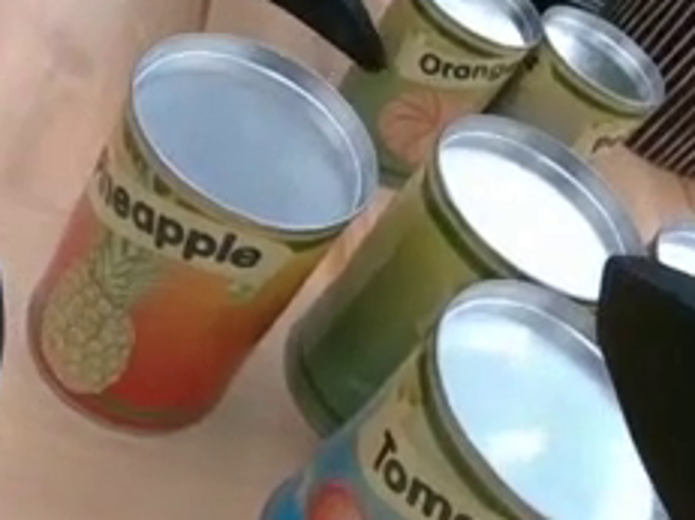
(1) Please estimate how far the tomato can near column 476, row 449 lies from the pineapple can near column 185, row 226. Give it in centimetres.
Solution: 8.4 centimetres
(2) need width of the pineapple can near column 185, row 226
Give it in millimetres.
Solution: 64 millimetres
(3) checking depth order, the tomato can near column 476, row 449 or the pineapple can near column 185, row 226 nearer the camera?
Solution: the tomato can
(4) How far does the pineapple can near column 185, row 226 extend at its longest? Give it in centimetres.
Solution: 12.0 centimetres
